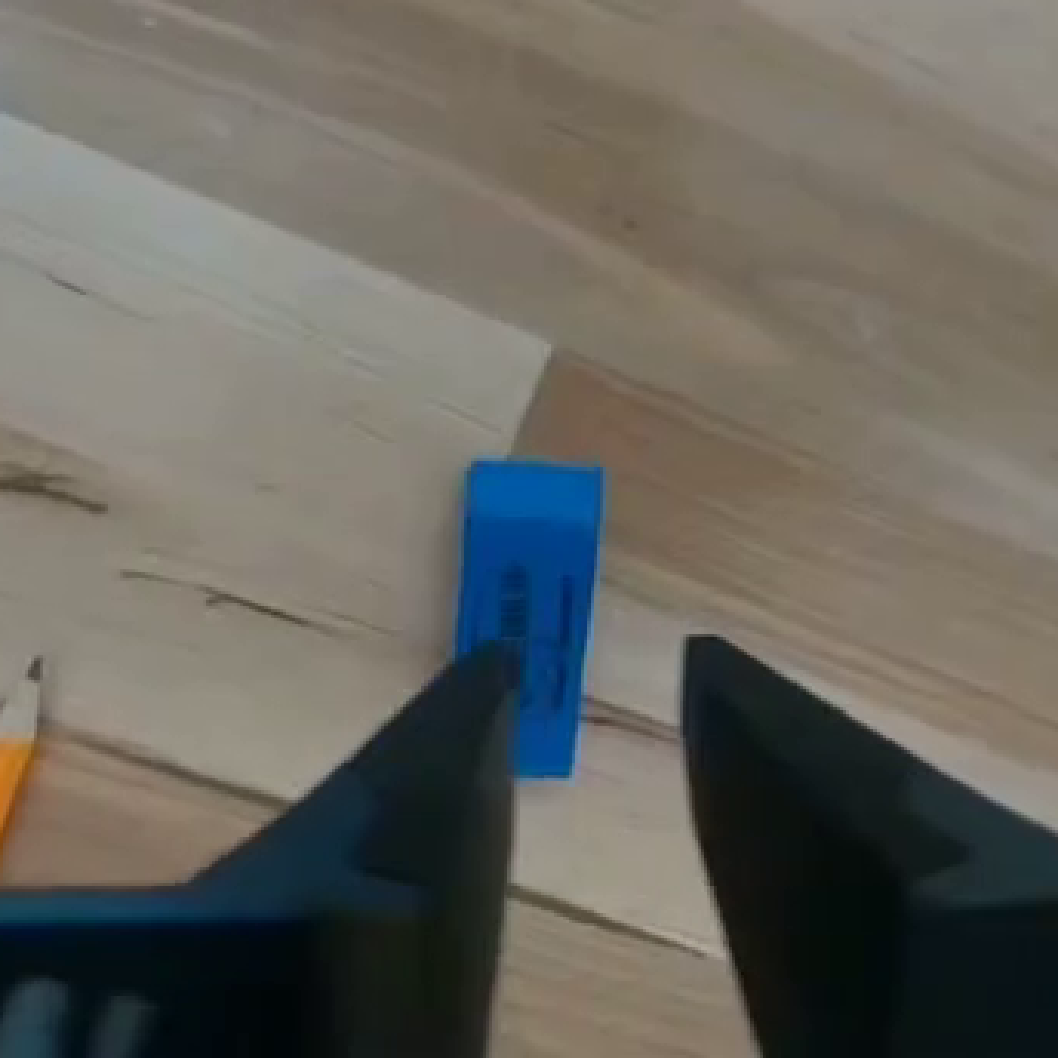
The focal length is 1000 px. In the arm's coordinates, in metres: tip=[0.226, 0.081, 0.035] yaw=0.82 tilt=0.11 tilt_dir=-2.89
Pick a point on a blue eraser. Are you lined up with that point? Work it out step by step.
Blue eraser: pixel (533, 530)
Going straight down, the gripper lands at: (612, 549)
Gap right in the picture ≈ -0.012 m
Gap up in the picture ≈ 0.003 m
Picture right, in the arm's axes = (cos(yaw), sin(yaw)) = (cos(0.82), sin(0.82)) = (0.682, 0.731)
Picture up, in the arm's axes = (-sin(yaw), cos(yaw)) = (-0.731, 0.682)
Move = gap right × picture right + gap up × picture up = -0.012 × (0.682, 0.731) + 0.003 × (-0.731, 0.682) = (-0.010, -0.007) m
New position = tip + move = (0.226, 0.081) + (-0.010, -0.007) = (0.216, 0.074) m
Distance to move = √((-0.010)² + (-0.007)²) = 0.012 m
Lined up (within 0.02 m)? 0.012 < 0.02, so yes
